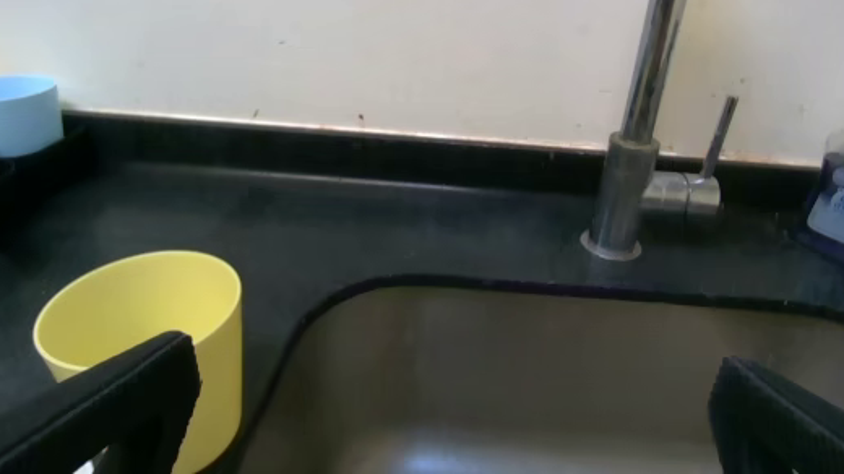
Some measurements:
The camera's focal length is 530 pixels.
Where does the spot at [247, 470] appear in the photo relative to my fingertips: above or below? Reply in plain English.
In the photo, the spot at [247, 470] is below the fingertips.
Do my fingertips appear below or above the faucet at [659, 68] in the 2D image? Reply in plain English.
In the 2D image, the fingertips are below the faucet at [659, 68].
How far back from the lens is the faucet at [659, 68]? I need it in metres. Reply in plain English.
The range from the camera to the faucet at [659, 68] is 0.378 m.
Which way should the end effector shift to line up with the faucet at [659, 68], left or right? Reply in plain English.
The lateral correction needed for the faucet at [659, 68] is to the right.
